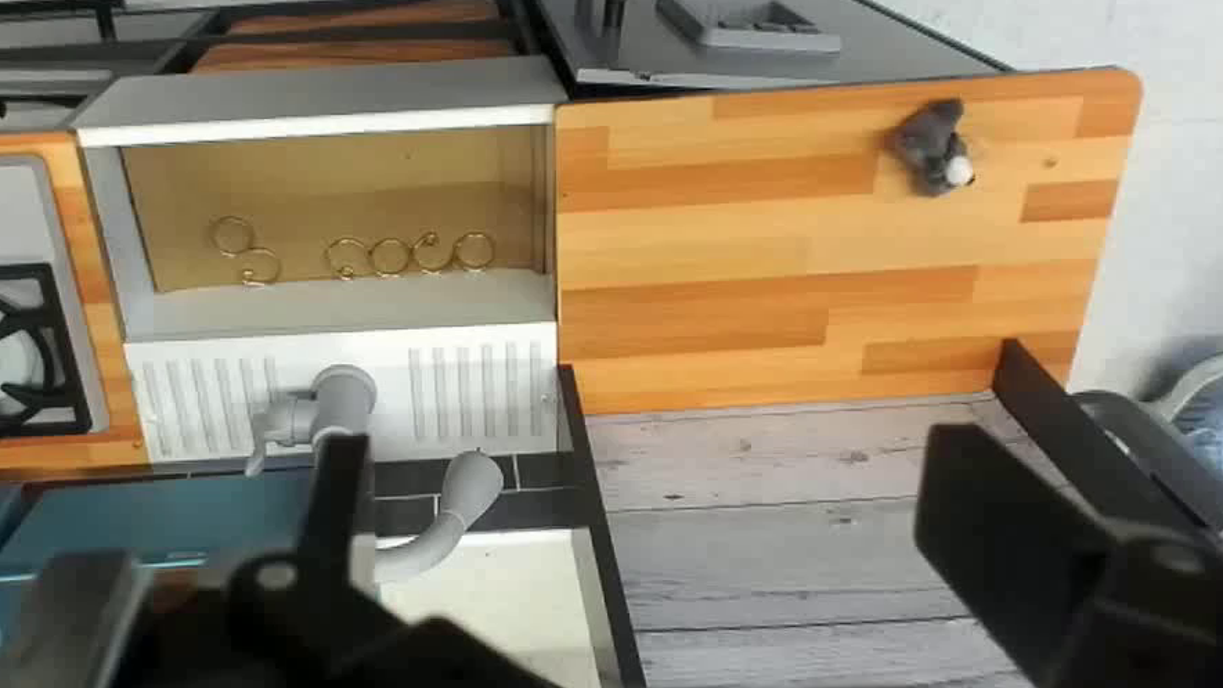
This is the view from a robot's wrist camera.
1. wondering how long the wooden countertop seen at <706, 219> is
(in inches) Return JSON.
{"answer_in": 16.8}
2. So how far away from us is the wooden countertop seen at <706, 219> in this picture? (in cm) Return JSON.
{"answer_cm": 76.8}
